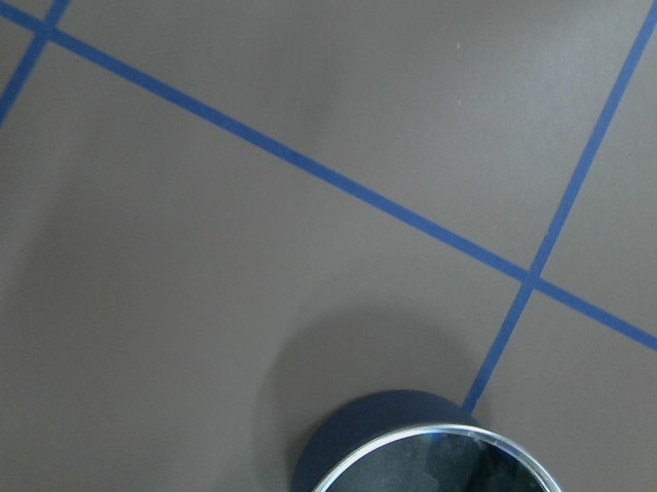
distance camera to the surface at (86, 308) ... 338 mm.
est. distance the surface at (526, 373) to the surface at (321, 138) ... 239 mm.
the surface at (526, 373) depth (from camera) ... 370 mm.
